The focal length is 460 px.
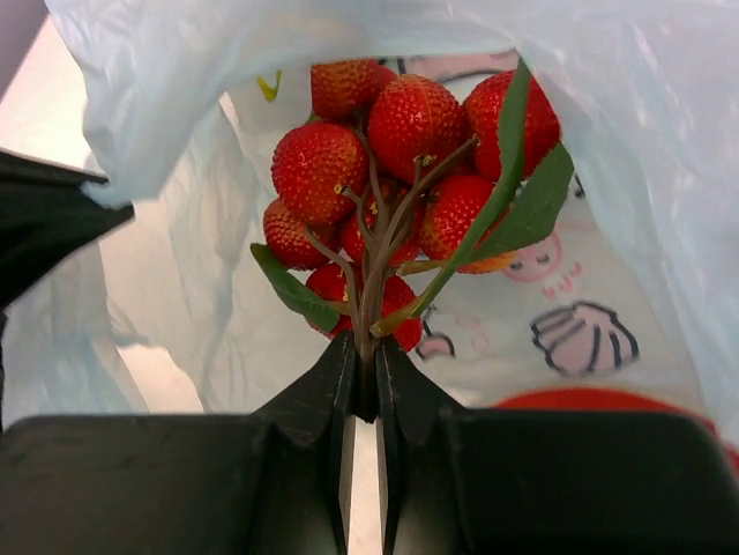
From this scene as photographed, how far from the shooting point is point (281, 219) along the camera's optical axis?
0.16 meters

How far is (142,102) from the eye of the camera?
0.436 feet

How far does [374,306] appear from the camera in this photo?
0.14 m

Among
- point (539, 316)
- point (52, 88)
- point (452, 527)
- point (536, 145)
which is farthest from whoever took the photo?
point (52, 88)

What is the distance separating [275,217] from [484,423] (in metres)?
0.14

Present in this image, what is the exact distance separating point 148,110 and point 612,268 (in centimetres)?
23.1

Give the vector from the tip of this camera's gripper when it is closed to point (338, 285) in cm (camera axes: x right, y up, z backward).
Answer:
(-0.7, 1.6, -0.8)

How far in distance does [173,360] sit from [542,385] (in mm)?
262

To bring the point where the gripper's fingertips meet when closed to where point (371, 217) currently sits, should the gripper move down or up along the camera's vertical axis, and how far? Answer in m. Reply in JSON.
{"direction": "up", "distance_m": 0.038}

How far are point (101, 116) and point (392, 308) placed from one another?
0.11m

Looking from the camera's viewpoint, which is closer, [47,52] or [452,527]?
[452,527]

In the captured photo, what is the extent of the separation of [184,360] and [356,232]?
241mm

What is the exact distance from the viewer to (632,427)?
0.107 ft

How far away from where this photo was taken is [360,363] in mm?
128

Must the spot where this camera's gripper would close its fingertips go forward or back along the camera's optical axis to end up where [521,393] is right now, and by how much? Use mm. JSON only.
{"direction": "forward", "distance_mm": 94}

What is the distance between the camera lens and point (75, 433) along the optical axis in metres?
0.03

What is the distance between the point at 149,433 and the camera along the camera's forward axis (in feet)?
0.11

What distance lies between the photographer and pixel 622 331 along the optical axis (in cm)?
24.5

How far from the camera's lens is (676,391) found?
237mm

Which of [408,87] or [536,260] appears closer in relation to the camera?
[408,87]

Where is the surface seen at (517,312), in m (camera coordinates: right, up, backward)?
(0.087, -0.021, -0.263)

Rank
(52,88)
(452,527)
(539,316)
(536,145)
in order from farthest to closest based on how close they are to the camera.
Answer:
(52,88) > (539,316) > (536,145) > (452,527)

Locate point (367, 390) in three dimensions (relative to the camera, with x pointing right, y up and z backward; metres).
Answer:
(0.000, -0.031, -0.125)

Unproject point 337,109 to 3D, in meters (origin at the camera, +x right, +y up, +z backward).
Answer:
(-0.010, 0.057, -0.155)

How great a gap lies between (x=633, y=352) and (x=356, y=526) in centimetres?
19.7

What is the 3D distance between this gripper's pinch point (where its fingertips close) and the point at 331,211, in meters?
0.04

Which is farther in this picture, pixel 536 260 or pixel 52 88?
pixel 52 88
